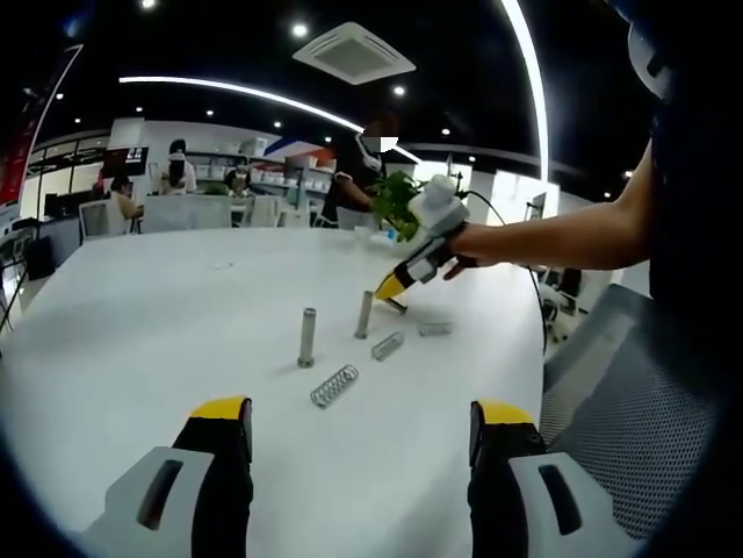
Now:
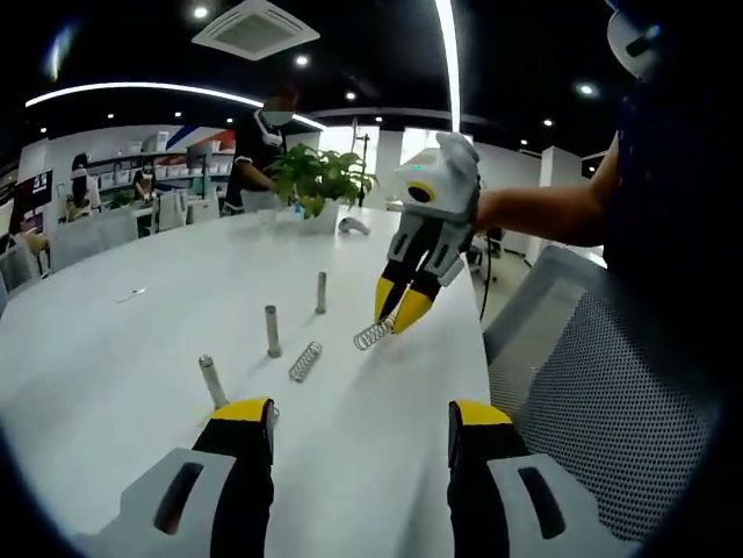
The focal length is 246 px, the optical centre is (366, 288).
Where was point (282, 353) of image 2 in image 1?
[365, 339]
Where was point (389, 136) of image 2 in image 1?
[481, 177]
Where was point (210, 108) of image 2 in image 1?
[309, 124]
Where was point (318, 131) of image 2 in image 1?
[413, 164]
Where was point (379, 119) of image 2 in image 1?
[472, 158]
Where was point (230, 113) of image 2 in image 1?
[329, 132]
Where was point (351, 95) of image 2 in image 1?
[446, 132]
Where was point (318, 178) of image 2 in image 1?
hidden
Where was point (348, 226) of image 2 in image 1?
hidden
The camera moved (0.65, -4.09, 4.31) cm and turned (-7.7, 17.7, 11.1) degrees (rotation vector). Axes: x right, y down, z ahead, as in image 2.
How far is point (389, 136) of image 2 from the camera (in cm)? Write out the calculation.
In image 1: (481, 177)
Lens distortion: too large to triangulate
Depth by eye ≈ 460.8 cm
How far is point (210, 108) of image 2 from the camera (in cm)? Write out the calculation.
In image 1: (309, 124)
Lens distortion: too large to triangulate
Depth by eye ≈ 311.9 cm
